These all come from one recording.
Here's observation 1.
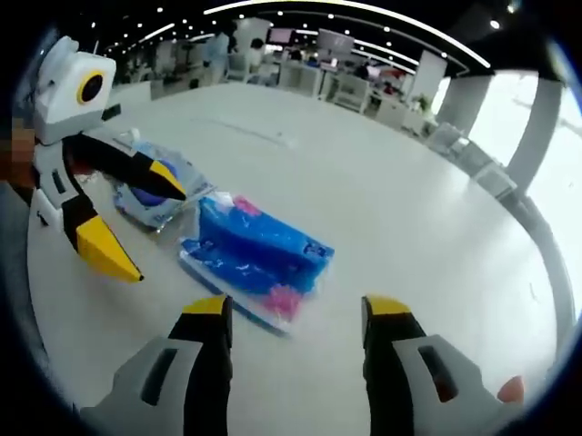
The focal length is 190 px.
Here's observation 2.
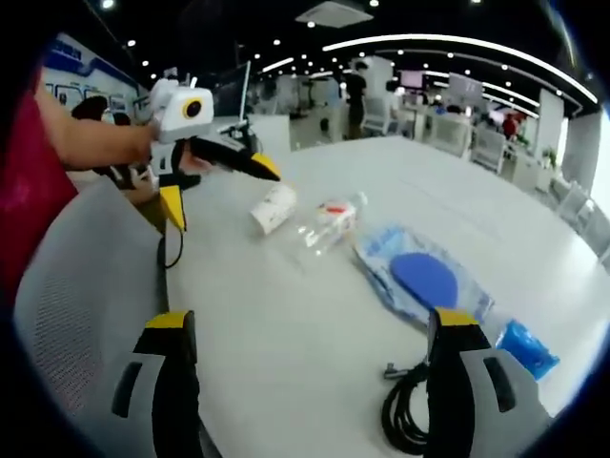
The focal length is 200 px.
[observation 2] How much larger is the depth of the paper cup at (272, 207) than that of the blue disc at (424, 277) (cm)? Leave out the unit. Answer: 9.0
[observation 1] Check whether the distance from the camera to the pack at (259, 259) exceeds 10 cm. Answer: yes
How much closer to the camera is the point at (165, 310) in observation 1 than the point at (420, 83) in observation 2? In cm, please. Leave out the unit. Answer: 215.9
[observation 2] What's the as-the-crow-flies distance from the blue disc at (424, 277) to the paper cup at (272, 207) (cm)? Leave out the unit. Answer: 25.2
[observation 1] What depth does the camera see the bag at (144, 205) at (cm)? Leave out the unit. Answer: 19.5
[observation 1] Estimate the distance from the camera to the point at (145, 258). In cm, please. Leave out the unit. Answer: 15.7
